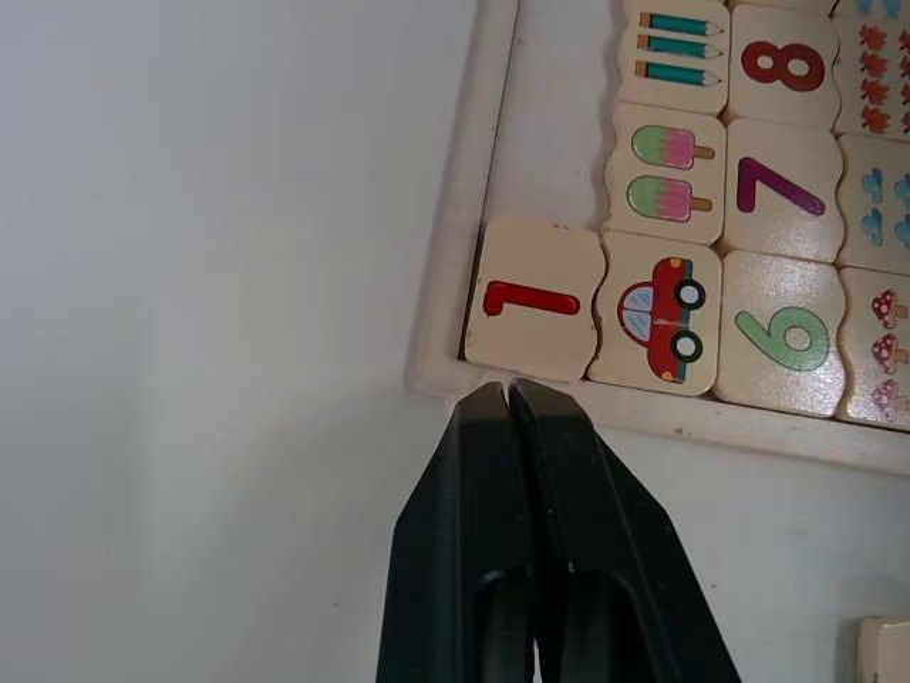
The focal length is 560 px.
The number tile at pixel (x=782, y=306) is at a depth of 5 in.
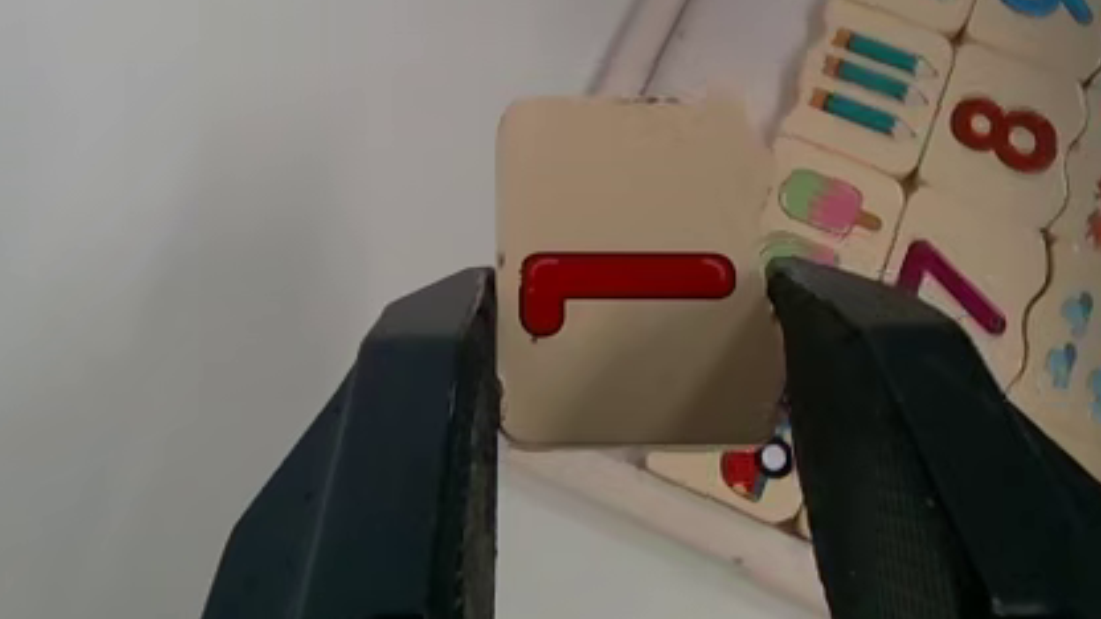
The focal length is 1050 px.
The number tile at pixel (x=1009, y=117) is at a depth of 8 in.
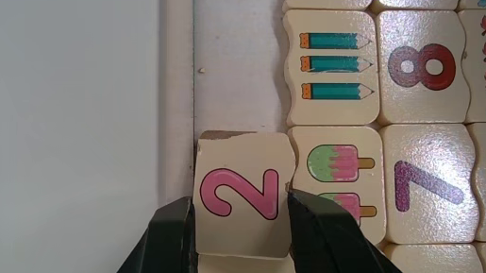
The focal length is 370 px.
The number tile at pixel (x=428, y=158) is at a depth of 4 in.
